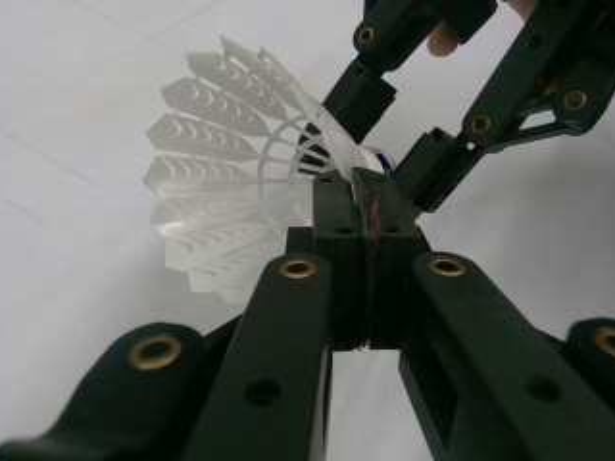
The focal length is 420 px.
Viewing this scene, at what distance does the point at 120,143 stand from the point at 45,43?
111 mm

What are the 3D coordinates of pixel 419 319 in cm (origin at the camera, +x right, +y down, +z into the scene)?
(2.1, 1.7, 7.7)

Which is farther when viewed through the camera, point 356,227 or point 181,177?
point 181,177

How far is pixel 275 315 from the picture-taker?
0.219 feet

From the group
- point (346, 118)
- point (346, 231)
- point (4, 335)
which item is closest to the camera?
point (346, 231)

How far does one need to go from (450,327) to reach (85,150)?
0.751 feet

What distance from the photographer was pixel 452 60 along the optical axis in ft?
1.101

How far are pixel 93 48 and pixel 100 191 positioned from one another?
12.9 centimetres

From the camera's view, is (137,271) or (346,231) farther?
(137,271)

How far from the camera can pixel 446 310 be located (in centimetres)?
6.7

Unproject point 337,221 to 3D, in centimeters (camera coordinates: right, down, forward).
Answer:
(0.7, -0.2, 9.5)

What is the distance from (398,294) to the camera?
88mm

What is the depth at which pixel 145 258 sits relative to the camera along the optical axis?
0.648 ft

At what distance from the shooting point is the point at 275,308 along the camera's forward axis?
0.225 ft

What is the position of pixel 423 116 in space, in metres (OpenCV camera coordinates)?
(0.082, -0.080, 0.289)

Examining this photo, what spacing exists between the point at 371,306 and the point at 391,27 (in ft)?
0.295

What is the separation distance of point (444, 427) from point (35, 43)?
33.2cm

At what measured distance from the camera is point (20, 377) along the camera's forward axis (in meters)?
0.160

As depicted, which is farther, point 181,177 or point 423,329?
point 181,177

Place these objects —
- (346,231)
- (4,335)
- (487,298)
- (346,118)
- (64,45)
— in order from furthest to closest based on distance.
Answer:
(64,45), (4,335), (346,118), (346,231), (487,298)

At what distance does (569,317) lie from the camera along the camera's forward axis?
0.207 meters

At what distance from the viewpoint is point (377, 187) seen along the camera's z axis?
0.114 m

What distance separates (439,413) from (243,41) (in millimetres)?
308
